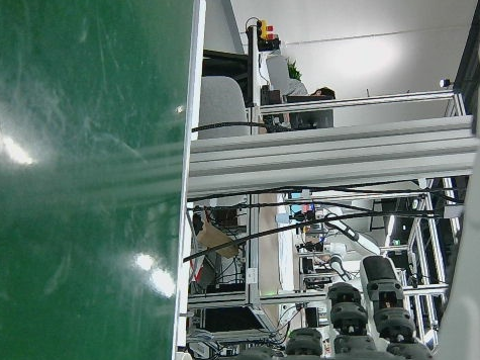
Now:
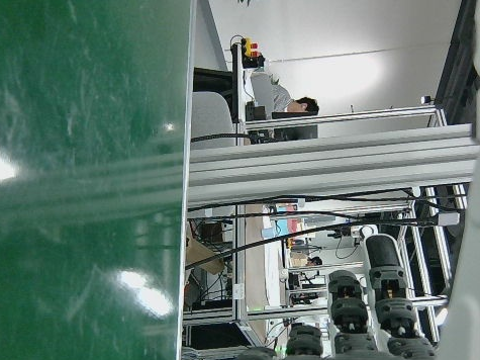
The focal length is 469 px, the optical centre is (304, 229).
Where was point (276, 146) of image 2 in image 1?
[284, 136]
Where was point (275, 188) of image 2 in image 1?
[280, 179]
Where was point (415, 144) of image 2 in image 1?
[422, 135]
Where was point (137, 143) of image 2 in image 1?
[134, 140]
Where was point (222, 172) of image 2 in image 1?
[228, 162]
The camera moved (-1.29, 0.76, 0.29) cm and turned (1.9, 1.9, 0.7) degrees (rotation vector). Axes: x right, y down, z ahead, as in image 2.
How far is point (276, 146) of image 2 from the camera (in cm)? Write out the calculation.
Same point in image 1: (284, 136)
Lens distortion: small
Corrected for the turn = (284, 136) rotated by (-1.9, -1.9, -0.7) degrees = (268, 152)
Parallax in x = 268 - 276 = -8 px, too small to triangulate
Depth ≈ 55.0 cm
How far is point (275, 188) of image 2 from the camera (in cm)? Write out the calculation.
Same point in image 1: (280, 179)
Lens distortion: small
Corrected for the turn = (280, 179) rotated by (-1.9, -1.9, -0.7) degrees = (264, 195)
Parallax in x = 264 - 275 = -11 px
Pixels from centre = 264 - 304 = -40 px
Depth = (focal length × move right - pixels from centre × move ahead) / parallax = (469 × (-1.29) - (-40) × 0.29) / (-11) = (-605.01 - (-11.6)) / (-11) = -593.41 / (-11) = 53.9 cm
